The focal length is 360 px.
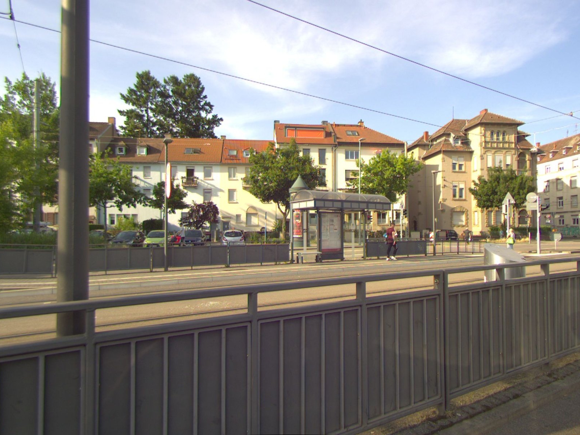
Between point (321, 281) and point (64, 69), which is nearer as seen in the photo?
point (64, 69)

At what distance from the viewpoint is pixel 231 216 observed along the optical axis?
158 ft

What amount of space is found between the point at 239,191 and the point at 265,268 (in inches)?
1468

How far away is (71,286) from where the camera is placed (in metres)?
8.91

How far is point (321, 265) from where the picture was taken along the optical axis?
1295 centimetres

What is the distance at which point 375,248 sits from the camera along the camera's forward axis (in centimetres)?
1800

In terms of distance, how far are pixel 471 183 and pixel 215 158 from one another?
119 feet

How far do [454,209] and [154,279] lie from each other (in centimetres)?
5021

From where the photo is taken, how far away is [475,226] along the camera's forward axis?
50.5 meters

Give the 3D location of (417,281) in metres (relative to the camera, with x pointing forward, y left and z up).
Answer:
(10.10, -3.60, -1.76)

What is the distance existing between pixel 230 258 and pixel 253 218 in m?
34.7

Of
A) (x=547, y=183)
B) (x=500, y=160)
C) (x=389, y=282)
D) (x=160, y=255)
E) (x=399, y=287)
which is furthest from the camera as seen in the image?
(x=547, y=183)

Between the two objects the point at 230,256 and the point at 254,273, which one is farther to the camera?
the point at 230,256

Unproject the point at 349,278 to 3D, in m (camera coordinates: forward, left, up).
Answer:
(10.88, -1.81, -1.80)

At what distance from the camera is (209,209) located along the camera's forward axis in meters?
44.6

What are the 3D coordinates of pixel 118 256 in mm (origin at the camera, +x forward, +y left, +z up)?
(12099, 5812, -1263)

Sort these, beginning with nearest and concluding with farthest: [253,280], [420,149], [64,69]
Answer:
1. [64,69]
2. [253,280]
3. [420,149]

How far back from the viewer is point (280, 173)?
3582 centimetres

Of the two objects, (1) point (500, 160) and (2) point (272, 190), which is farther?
(1) point (500, 160)

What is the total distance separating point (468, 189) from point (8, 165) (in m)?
44.3

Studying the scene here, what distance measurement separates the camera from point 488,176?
42.0 m

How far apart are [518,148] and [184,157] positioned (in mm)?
46685

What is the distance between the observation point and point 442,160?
5162 cm
